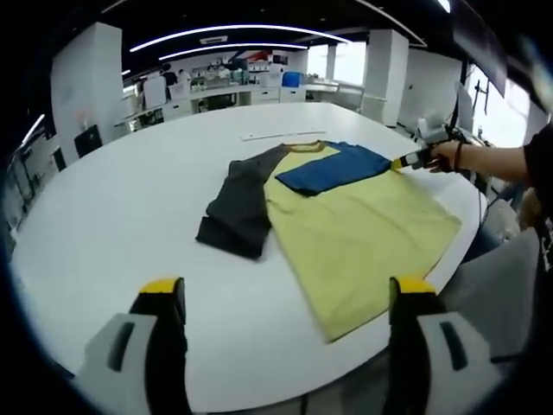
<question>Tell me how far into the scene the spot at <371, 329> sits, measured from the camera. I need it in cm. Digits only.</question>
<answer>15.0</answer>
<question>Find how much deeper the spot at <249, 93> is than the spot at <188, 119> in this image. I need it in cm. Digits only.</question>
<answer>129.8</answer>
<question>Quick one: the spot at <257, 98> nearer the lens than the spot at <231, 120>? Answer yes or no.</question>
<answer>No.</answer>
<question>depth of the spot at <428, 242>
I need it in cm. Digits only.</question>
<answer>23.9</answer>
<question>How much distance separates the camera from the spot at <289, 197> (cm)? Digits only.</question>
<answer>31.9</answer>
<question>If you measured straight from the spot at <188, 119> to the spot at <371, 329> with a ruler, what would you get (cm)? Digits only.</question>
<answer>107.2</answer>
